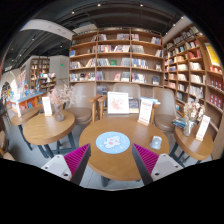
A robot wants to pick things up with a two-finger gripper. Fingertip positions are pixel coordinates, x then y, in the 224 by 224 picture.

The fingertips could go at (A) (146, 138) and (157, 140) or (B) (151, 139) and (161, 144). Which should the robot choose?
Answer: B

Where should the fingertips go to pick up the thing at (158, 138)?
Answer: [[150, 141], [161, 144]]

